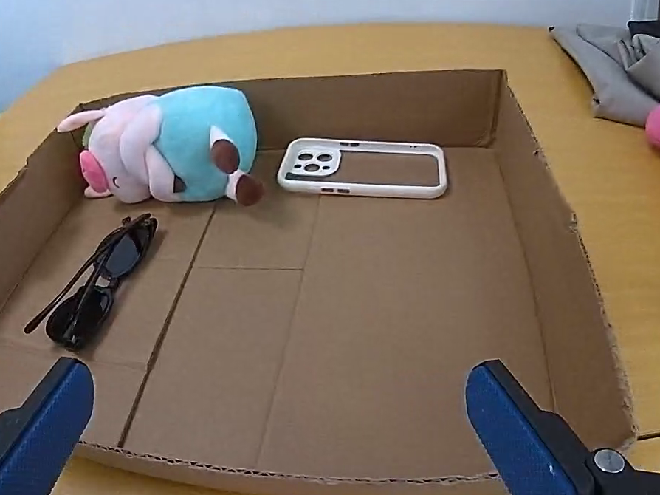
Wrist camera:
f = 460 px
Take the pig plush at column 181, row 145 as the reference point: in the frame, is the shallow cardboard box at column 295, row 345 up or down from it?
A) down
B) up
A
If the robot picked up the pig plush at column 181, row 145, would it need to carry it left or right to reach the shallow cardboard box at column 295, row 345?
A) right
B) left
A
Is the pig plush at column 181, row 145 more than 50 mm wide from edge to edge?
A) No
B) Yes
B
